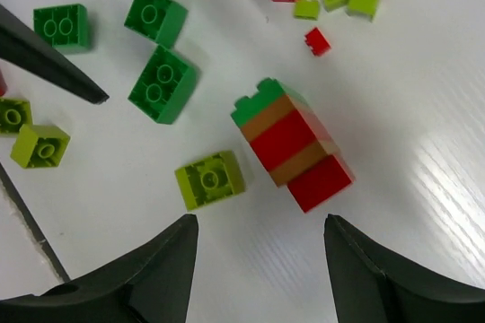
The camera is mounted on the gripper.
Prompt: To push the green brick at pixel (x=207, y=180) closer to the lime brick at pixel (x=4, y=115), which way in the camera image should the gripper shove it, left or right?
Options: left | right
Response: left

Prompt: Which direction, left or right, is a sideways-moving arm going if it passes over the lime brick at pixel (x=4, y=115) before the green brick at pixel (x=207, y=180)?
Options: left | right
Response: right

